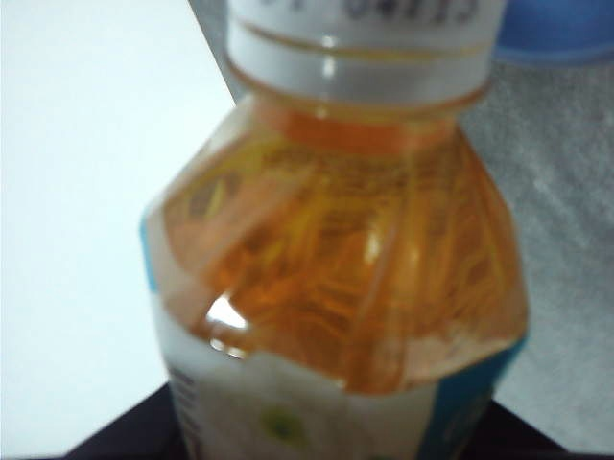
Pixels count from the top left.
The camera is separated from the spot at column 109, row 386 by 66 cm.
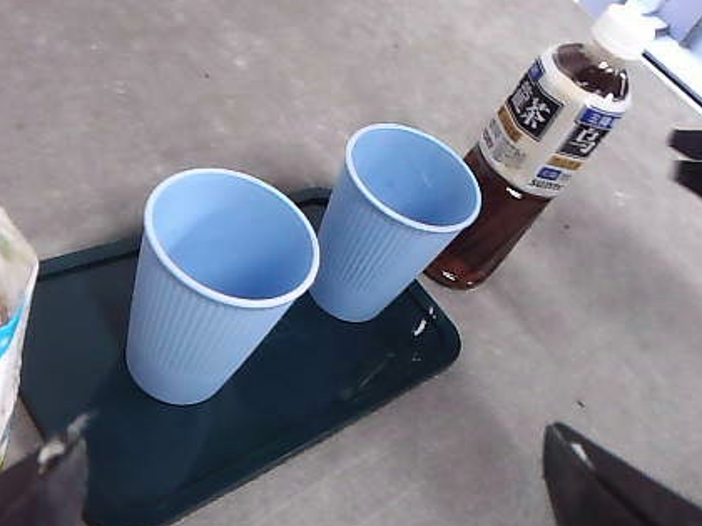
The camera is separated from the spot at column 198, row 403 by 40 cm.
